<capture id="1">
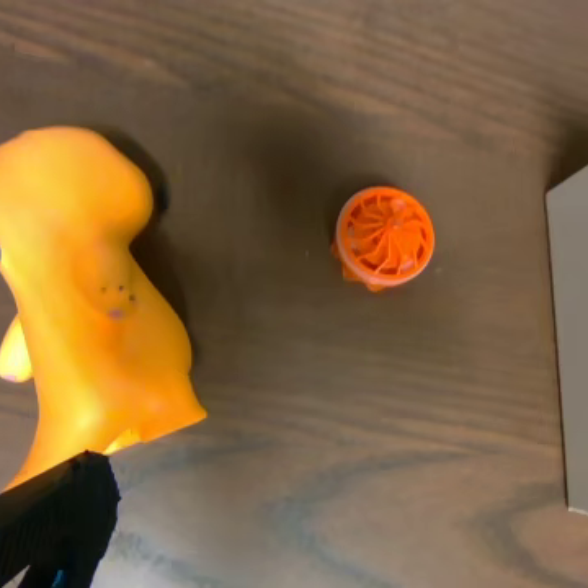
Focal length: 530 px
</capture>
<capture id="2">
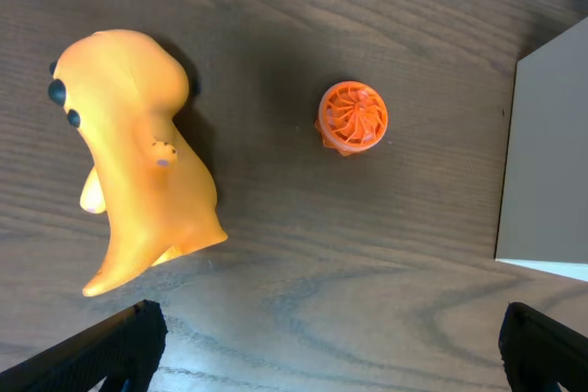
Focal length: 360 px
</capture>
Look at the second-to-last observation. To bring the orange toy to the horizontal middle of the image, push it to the left.
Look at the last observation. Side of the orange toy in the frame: left.
